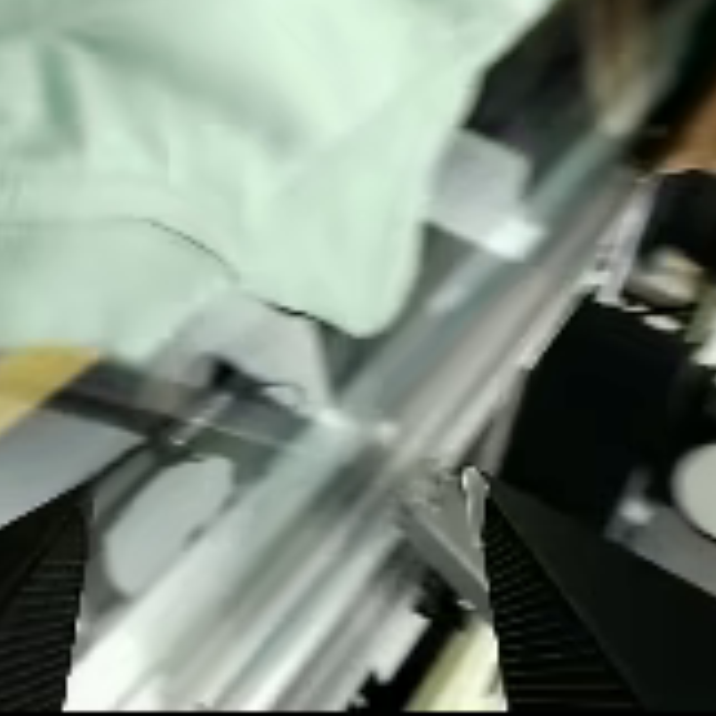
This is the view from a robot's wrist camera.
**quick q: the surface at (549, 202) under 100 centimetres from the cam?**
Yes.

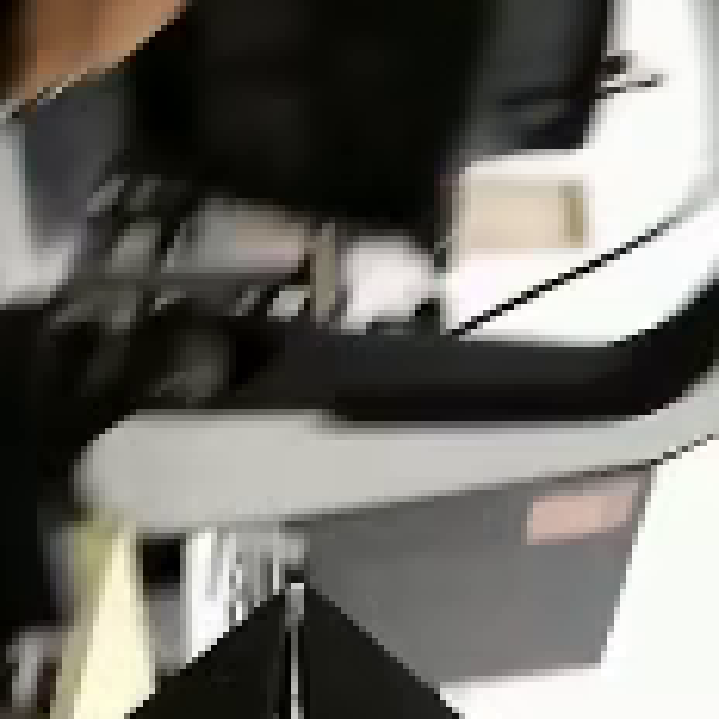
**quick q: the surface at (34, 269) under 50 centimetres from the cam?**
No.

